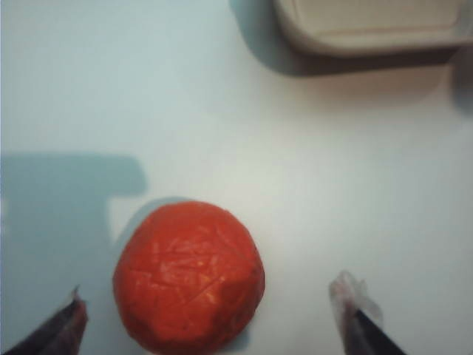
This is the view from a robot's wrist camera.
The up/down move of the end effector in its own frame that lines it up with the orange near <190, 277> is 0.021 meters down.
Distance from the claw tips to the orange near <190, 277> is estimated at 0.042 meters.
